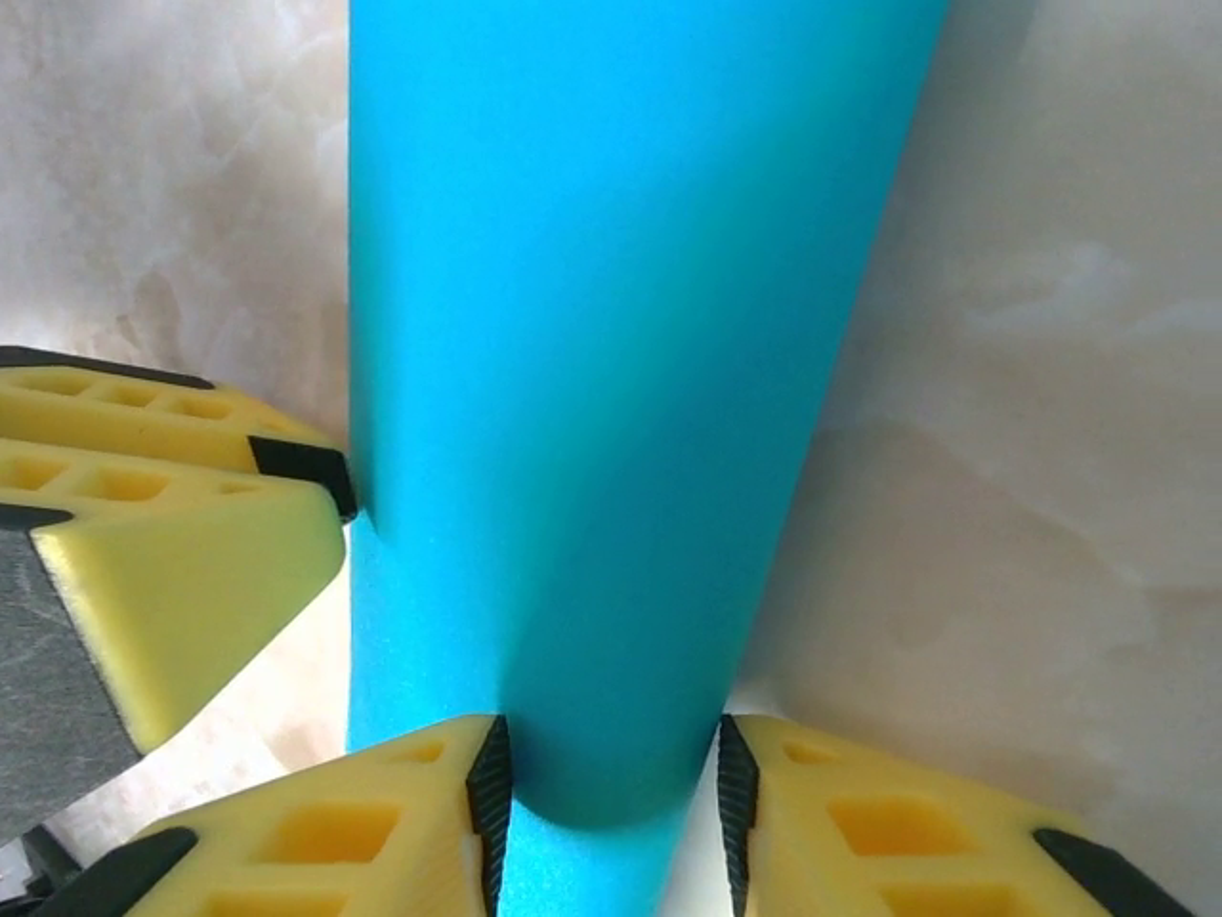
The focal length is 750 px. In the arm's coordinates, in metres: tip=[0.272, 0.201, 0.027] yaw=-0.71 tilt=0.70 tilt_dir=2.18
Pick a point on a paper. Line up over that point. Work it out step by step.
Paper: pixel (611, 383)
Spot straight below the gripper: (616, 750)
Error right in the picture ≈ 0.004 m
Error up in the picture ≈ 0.048 m
Picture right, in the arm's axes = (cos(yaw), sin(yaw)) = (cos(-0.71), sin(-0.71)) = (0.758, -0.652)
Picture up, in the arm's axes = (-sin(yaw), cos(yaw)) = (0.652, 0.758)
Move = error right * picture right + error up * picture up = 0.004 * (0.758, -0.652) + 0.048 * (0.652, 0.758) = (0.034, 0.034) m
New position = tip + move = (0.272, 0.201) + (0.034, 0.034) = (0.306, 0.235) m
Length of the move = sqrt(0.034^2 + 0.034^2) = 0.048 m
Lined up already (within 0.02 m)? 0.048 >= 0.02, so no
